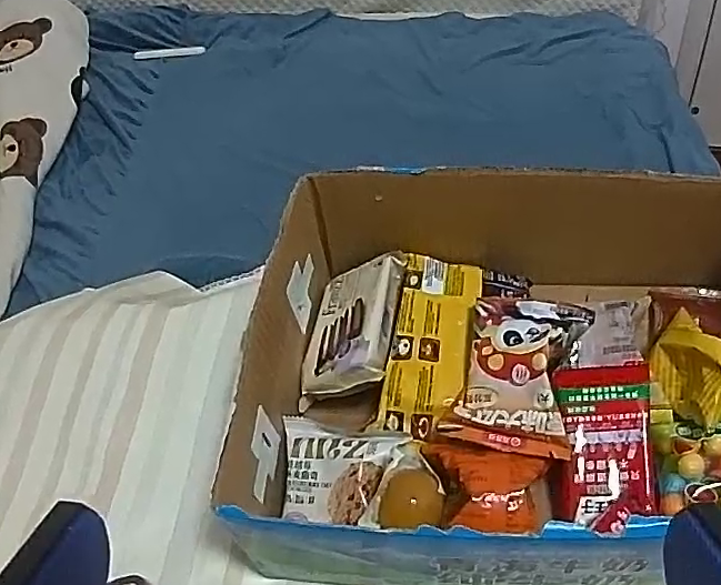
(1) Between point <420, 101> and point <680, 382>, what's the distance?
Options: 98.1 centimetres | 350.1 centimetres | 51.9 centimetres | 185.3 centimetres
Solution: 98.1 centimetres
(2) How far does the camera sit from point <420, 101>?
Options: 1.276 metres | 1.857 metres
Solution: 1.276 metres
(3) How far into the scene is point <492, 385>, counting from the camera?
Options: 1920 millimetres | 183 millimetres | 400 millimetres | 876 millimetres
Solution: 400 millimetres
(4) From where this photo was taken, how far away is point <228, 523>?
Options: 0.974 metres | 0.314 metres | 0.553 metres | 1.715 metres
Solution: 0.314 metres
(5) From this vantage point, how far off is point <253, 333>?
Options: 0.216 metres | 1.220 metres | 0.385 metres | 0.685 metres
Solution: 0.385 metres
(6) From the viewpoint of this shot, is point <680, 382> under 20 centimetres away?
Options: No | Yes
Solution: No
